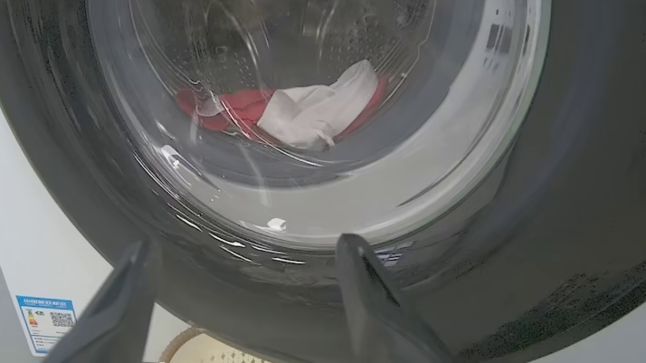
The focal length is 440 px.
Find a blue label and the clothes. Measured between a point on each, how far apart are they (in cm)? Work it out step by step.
Blue label: at (47, 322), depth ≈ 53.2 cm
Clothes: at (299, 114), depth ≈ 46.3 cm
Gap in the image plane ≈ 38.7 cm
Depth gap = 53.2 - 46.3 = 6.9 cm
Total distance = √(gap in the image plane² + depth gap²) = √(38.7² + 6.9²) = 39.3 cm
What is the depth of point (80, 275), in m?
0.486
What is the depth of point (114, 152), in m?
0.385
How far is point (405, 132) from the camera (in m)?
0.406
